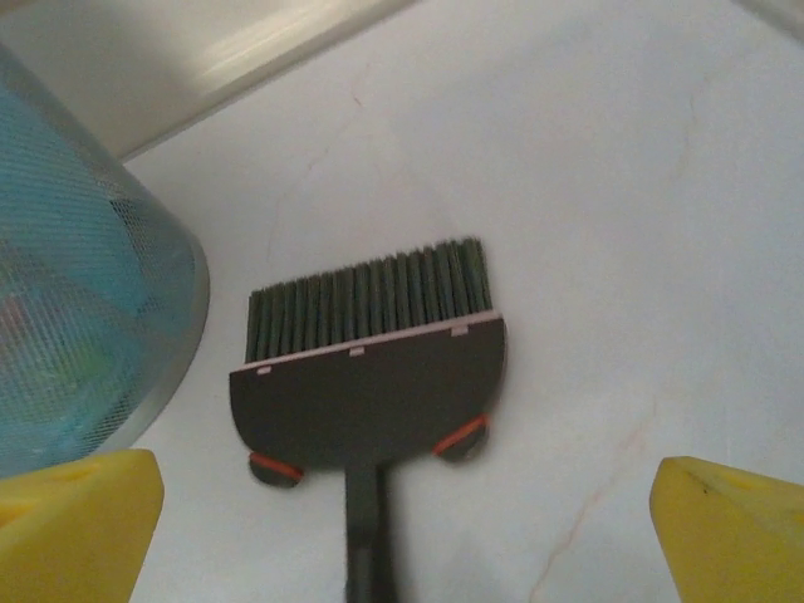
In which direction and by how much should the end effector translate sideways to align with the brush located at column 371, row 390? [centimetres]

1.7 cm to the left

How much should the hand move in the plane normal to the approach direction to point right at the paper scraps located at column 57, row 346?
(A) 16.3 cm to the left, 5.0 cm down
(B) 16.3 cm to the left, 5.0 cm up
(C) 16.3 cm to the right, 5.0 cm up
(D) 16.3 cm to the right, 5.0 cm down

A

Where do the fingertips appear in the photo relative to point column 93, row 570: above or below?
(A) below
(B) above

B

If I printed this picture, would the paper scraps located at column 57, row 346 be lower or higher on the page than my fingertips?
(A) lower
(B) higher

B

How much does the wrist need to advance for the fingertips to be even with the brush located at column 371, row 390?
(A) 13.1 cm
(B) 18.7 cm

A

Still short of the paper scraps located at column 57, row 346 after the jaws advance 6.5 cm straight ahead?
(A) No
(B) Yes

B

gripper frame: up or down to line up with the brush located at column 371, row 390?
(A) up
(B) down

B

